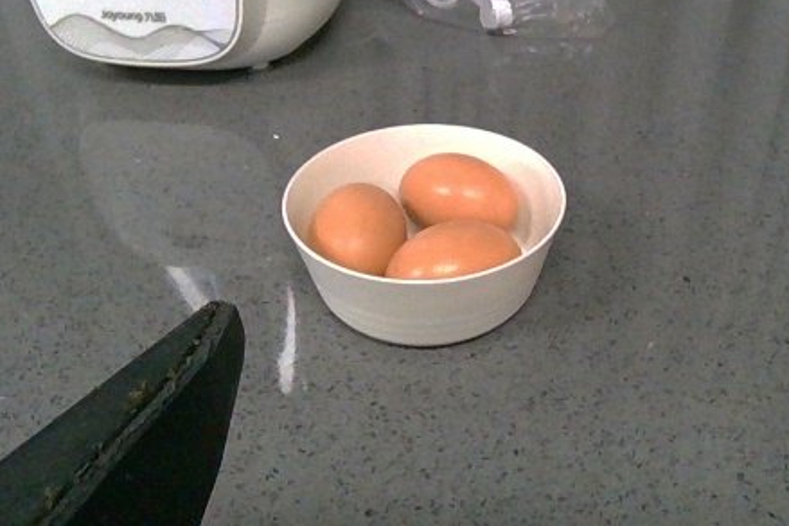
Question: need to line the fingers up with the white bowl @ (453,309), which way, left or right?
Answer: left

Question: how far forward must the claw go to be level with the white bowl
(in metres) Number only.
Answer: 0.129

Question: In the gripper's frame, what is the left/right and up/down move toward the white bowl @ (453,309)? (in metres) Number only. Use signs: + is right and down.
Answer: [-0.011, 0.113]

